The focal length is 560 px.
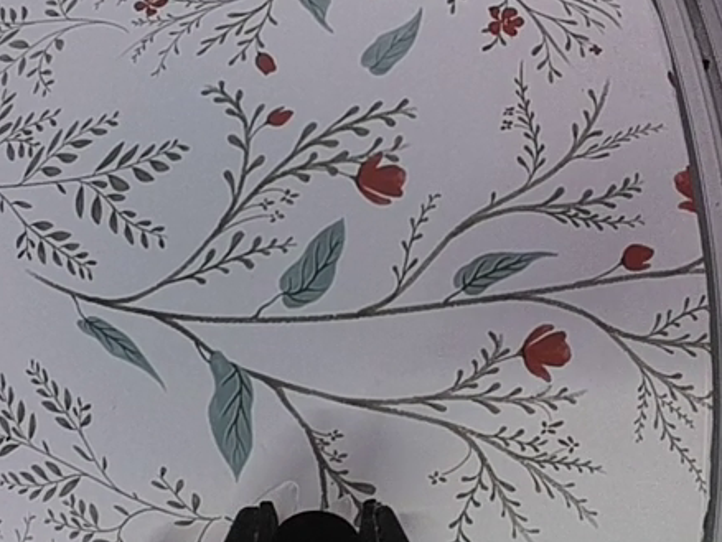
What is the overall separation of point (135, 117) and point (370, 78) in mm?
89

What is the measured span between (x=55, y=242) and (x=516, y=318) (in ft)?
0.546

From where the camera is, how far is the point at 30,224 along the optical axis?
0.194 m

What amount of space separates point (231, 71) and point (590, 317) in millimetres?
149

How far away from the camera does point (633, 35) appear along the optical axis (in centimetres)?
17.5

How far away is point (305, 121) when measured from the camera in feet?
0.608

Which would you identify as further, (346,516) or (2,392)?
(2,392)

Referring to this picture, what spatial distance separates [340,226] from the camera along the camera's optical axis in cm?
17.7

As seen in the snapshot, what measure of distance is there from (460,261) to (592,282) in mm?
42

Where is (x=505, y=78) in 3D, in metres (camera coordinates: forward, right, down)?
(0.179, 0.050, -0.064)

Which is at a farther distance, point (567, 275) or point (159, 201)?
point (159, 201)

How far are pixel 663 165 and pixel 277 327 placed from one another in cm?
13.7

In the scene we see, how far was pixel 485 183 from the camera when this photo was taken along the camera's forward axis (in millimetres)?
174

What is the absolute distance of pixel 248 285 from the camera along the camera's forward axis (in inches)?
7.00

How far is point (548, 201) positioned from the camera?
17.0cm

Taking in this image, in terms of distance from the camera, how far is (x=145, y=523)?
16.8 cm

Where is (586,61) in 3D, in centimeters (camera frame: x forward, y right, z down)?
(17.6, 8.0, -7.1)

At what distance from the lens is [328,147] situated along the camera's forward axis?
18.3 cm

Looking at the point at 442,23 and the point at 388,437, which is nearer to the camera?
the point at 388,437

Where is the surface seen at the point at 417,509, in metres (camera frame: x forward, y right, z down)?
(0.159, 0.018, 0.072)

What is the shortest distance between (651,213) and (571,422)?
0.231ft
